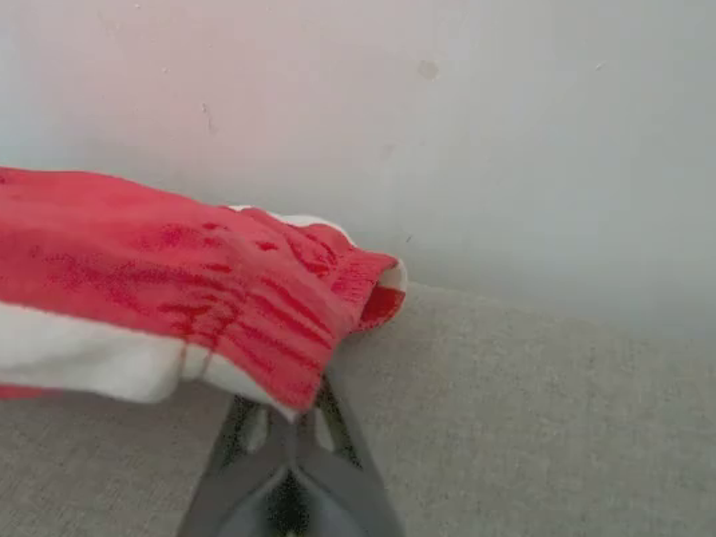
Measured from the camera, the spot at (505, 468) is 22.7cm away.
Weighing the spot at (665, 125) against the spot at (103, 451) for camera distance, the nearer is the spot at (103, 451).
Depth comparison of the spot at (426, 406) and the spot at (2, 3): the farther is the spot at (2, 3).
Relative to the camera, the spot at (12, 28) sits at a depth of 35.3cm.
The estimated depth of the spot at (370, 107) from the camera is 32.4cm.
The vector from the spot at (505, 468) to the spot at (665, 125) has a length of 16.2cm.
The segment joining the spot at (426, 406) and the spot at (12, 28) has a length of 30.5cm.
